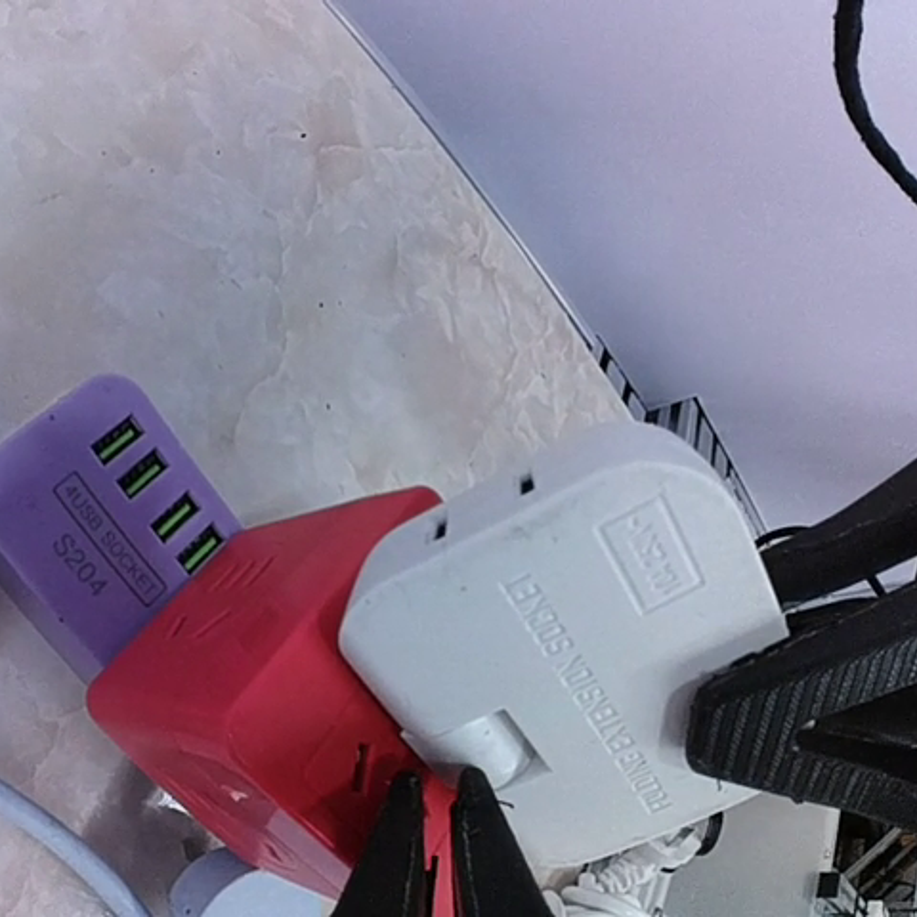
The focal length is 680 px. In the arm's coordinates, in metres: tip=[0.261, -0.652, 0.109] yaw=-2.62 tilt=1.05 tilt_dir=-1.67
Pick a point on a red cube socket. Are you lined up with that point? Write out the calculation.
Red cube socket: at (234, 702)
Where the gripper would land, going straight down: (173, 741)
Error right in the image ≈ -0.030 m, ignoring height (the point only appears right of the landing spot because of the viewpoint)
Error up in the image ≈ 0.015 m
Image right, in the arm's axes = (cos(yaw), sin(yaw)) = (cos(-2.62), sin(-2.62)) = (-0.867, -0.498)
Image up, in the arm's axes = (-sin(yaw), cos(yaw)) = (0.498, -0.867)
Move = error right × image right + error up × image up = -0.030 × (-0.867, -0.498) + 0.015 × (0.498, -0.867) = (0.033, 0.002) m
New position = tip + move = (0.261, -0.652) + (0.033, 0.002) = (0.294, -0.650) m
Distance to move = √(0.033² + 0.002²) = 0.033 m
Lined up (within 0.02 m)? 0.033 ≥ 0.02, so no
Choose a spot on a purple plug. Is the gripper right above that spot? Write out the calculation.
Purple plug: at (90, 514)
Where the gripper would land, going straight down: (173, 741)
Error right in the image ≈ -0.036 m
Error up in the image ≈ 0.050 m
Image right, in the arm's axes = (cos(yaw), sin(yaw)) = (cos(-2.62), sin(-2.62)) = (-0.867, -0.498)
Image up, in the arm's axes = (-sin(yaw), cos(yaw)) = (0.498, -0.867)
Move = error right × image right + error up × image up = -0.036 × (-0.867, -0.498) + 0.050 × (0.498, -0.867) = (0.056, -0.025) m
New position = tip + move = (0.261, -0.652) + (0.056, -0.025) = (0.317, -0.677) m
Distance to move = √(0.056² + (-0.025)²) = 0.061 m
Lined up (within 0.02 m)? 0.061 ≥ 0.02, so no
